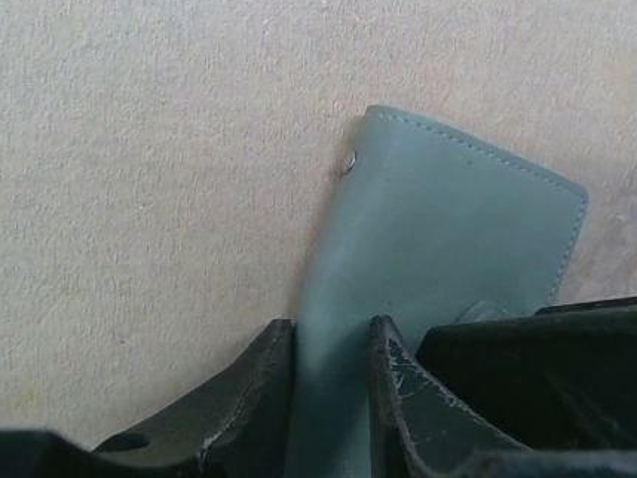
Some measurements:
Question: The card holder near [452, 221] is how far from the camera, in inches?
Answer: I'd say 5.9 in.

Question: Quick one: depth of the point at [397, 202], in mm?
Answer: Maybe 145 mm.

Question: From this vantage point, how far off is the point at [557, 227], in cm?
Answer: It's 16.4 cm away.

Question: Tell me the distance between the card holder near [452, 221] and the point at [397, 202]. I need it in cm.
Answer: About 1.7 cm, straight-line.

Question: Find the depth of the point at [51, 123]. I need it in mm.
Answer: Somewhere near 122 mm.

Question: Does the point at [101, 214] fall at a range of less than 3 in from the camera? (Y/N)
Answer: N

